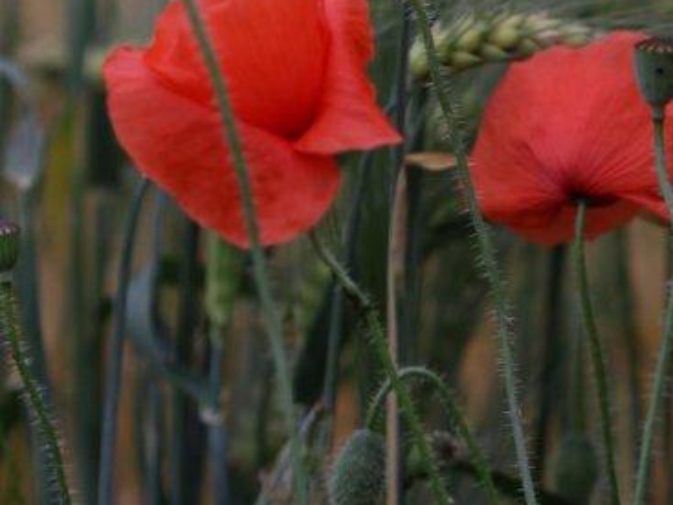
What distance is the poppy stem with bristles at [508, 362] from the camera at in mm? Roughly is fine. Roughly 620 mm from the viewpoint.
Depth comparison between the spot at [158, 68] and the green stem at [286, 395]: which is farther? It's the spot at [158, 68].
distance camera the poppy petal at [206, 157]
Answer in mm. Roughly is fine. The camera is 642 mm from the poppy petal at [206, 157].
